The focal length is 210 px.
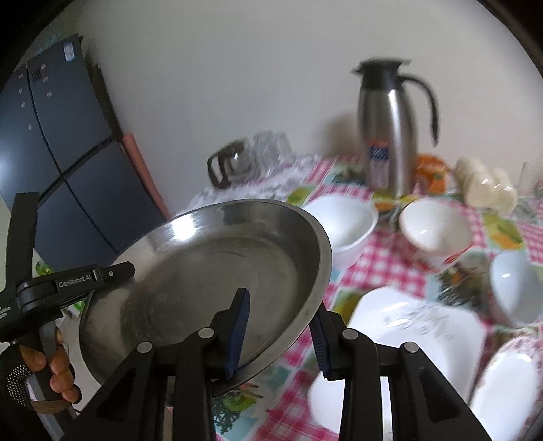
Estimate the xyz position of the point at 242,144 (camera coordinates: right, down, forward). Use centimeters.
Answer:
(-9.2, -26.7, 54.0)

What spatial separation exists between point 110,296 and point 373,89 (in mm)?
474

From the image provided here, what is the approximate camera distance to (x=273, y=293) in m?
0.157

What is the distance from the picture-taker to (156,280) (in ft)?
0.627

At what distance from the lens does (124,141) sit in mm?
983

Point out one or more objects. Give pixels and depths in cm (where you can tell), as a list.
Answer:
- dark fridge (61, 163)
- checked tablecloth (383, 265): 27.1 cm
- steel thermos jug (387, 129): 29.0 cm
- white square plate (417, 325): 18.4 cm
- flowered bowl (509, 379)

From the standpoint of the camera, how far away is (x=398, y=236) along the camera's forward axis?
0.297 meters

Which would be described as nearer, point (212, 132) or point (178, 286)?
point (178, 286)

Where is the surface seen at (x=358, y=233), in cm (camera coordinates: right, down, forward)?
(13.1, -0.8, 31.0)

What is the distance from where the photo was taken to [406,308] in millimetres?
196

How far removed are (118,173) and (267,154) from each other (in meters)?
1.090

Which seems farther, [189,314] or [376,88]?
[376,88]

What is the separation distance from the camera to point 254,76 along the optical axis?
50.9 cm

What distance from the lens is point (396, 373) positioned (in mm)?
57

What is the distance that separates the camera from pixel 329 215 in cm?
32.5

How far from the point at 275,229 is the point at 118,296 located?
0.174 metres

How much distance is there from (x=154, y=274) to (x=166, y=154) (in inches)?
42.50

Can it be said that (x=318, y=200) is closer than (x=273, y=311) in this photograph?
No
